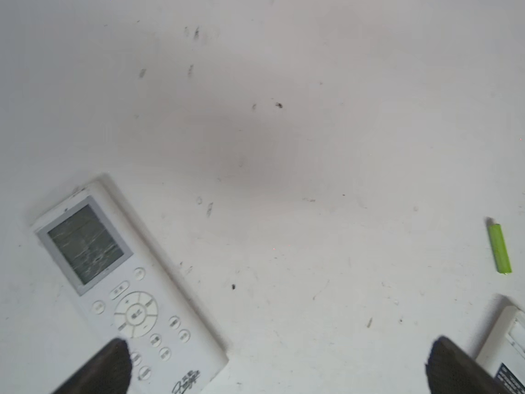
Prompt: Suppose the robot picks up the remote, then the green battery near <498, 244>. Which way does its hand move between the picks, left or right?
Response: right

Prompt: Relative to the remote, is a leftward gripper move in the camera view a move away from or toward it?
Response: toward

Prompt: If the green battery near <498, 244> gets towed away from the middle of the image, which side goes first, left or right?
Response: right

